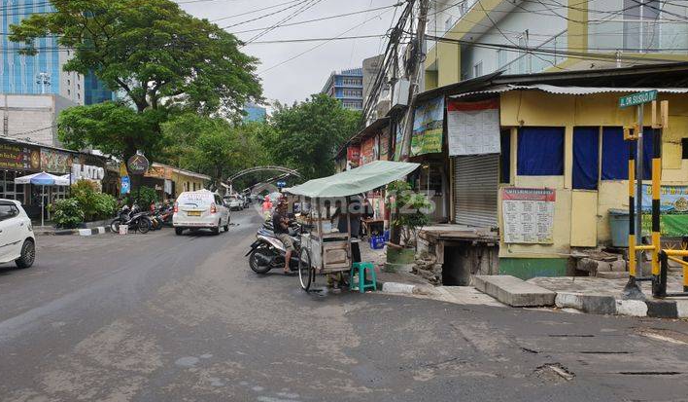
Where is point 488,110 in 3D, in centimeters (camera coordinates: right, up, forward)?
(307, 192, 1061)

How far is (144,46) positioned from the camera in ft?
76.4

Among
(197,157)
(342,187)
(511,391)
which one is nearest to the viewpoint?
(511,391)

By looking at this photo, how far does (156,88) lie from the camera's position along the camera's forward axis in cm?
2480

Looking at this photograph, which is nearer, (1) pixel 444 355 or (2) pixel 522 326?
(1) pixel 444 355

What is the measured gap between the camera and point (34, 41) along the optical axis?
2515cm

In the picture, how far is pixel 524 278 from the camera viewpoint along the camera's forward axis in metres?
10.6

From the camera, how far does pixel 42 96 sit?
122ft

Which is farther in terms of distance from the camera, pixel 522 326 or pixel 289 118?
pixel 289 118

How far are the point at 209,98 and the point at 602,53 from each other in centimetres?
1776

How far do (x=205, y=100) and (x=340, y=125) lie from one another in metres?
10.8

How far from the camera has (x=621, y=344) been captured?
18.8 feet

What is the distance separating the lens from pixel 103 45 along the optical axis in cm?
2420

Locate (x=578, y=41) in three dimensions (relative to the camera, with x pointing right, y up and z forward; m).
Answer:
(6.64, 4.51, 14.13)

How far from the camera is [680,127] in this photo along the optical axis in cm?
1055

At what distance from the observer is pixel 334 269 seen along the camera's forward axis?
28.3 ft

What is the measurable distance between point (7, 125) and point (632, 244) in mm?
39553

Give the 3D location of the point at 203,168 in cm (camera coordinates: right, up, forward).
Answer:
(-1527, 349, 5426)

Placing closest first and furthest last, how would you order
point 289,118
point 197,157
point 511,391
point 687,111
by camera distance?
point 511,391 → point 687,111 → point 289,118 → point 197,157

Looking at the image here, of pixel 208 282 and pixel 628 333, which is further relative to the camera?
pixel 208 282

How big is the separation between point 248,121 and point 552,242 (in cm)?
5001

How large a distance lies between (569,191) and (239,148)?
39.2 metres

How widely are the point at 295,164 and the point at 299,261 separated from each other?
2745 cm
